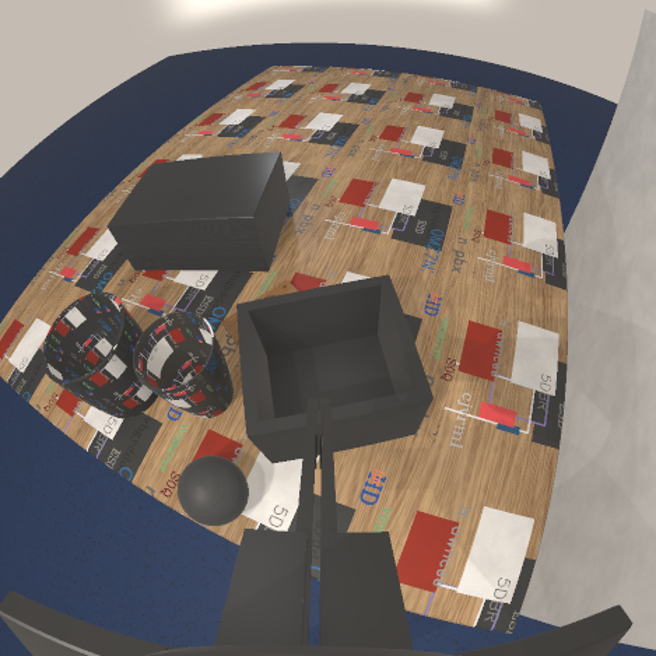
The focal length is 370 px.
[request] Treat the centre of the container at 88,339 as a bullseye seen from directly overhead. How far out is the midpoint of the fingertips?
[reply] 234mm
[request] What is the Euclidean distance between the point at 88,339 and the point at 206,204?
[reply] 188mm
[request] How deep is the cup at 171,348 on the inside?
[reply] 83mm
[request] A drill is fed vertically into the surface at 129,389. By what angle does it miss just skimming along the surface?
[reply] 3°
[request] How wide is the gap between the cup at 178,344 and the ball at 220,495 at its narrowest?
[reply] 40mm
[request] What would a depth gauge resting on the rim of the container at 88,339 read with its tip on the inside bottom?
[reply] 90mm
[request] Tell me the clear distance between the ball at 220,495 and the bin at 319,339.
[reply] 22mm
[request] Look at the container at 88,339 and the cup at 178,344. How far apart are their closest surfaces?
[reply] 14mm
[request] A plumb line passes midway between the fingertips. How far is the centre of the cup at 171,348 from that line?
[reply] 144mm
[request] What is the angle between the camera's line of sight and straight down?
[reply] 33°
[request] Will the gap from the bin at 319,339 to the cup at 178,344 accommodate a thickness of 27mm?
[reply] no
